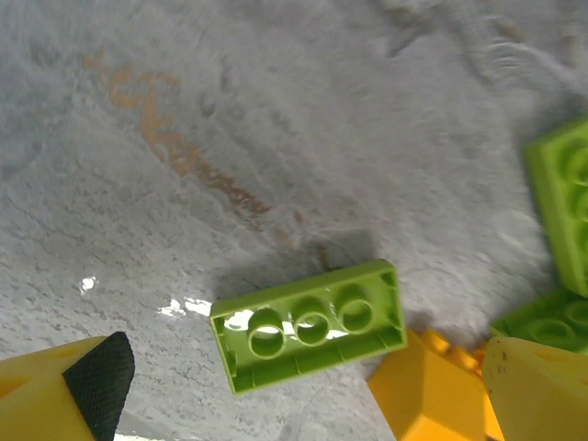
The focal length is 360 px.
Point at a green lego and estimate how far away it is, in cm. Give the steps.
Pixel: (278, 334)
Endpoints: (219, 349), (399, 302)
Apparent size = sqrt((399 - 219)^2 + (349 - 302)^2) = 186 px
Physical size ≈ 6.3 cm
Distance = focal length * physical size / apparent size = 360 * 6.3 / 186 = 12.2 cm
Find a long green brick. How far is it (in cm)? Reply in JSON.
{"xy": [558, 156], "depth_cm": 12.6}
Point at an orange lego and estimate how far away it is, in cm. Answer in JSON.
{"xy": [427, 388], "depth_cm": 12.2}
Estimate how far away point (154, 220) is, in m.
0.119
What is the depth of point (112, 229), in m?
0.118
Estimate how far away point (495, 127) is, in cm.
13.1
